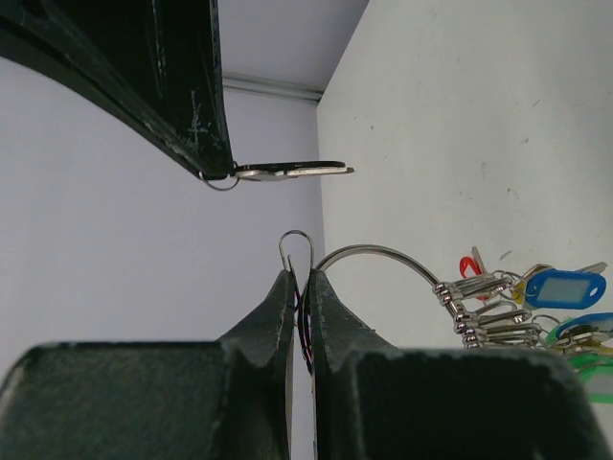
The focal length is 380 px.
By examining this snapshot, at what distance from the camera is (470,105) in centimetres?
37.4

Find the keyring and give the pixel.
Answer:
[378,251]

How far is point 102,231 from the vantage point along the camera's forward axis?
2.313 ft

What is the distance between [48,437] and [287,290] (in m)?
0.090

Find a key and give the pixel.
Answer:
(287,172)

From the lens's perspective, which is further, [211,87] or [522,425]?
[211,87]

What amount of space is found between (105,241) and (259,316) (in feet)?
2.316

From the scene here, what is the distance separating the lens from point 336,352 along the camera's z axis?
74mm

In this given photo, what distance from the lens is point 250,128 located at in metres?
0.852

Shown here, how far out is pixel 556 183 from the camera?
281 millimetres

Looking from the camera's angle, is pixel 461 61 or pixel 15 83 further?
pixel 15 83

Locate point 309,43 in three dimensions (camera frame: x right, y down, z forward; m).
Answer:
(0.006, -0.395, 0.777)

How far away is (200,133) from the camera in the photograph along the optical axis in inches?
5.84

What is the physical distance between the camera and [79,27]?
124 millimetres

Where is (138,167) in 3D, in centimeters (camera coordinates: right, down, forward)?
(-34.2, -13.5, 75.8)

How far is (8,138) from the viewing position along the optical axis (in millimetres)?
710

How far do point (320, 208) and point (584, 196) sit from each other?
0.593 m

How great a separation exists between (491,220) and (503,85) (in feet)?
0.399

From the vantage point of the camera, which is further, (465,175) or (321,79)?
(321,79)
